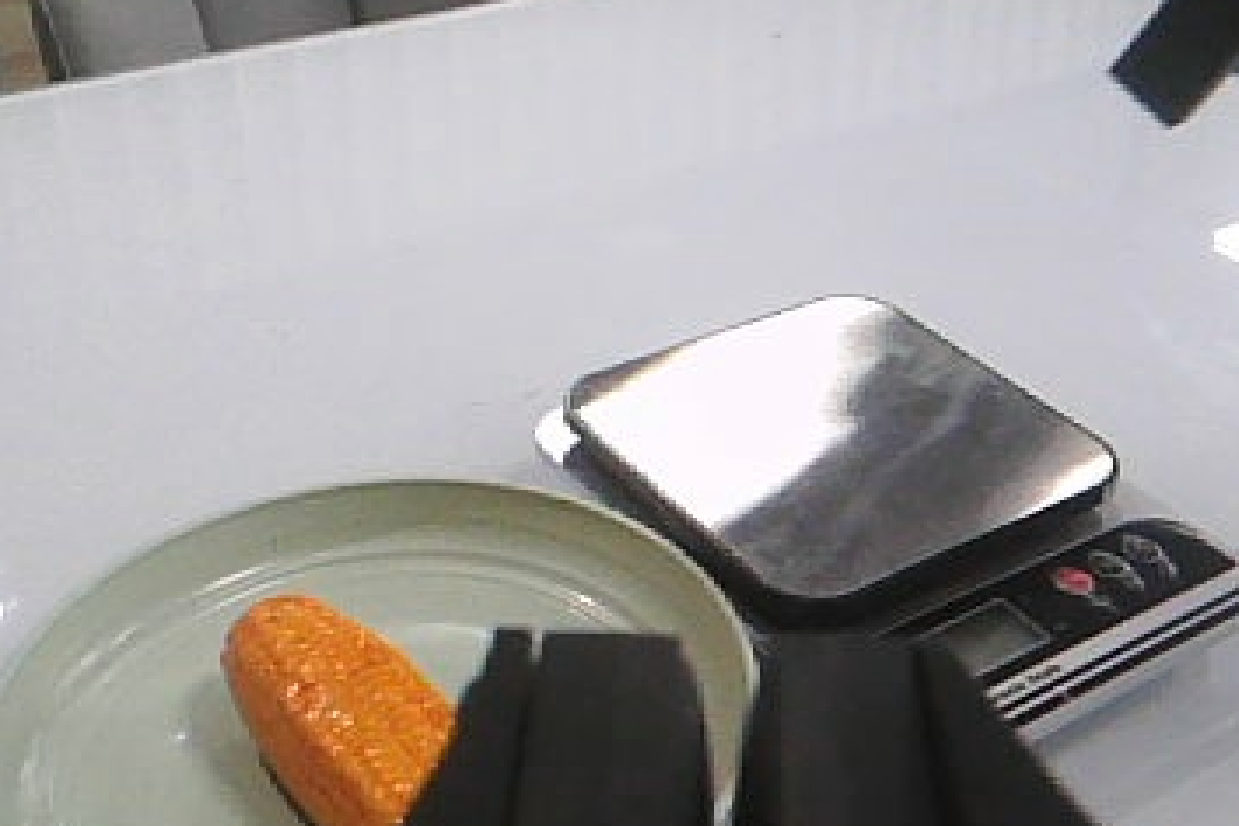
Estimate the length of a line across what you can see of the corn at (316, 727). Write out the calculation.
True span ≈ 4.1 cm
Endpoints: (272, 772), (396, 648)
Apparent span = √((396 - 272)² + (772 - 648)²) = 175 px
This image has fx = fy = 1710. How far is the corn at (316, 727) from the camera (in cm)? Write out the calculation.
Distance = focal length × true span / apparent span = 1710 × 4.1 / 175 = 40.1 cm
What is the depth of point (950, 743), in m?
0.096
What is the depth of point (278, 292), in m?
0.700
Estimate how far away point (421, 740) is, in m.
0.404
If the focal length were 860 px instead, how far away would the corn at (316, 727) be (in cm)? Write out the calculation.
Distance = focal length × true span / apparent span = 860 × 4.1 / 175 = 20.1 cm
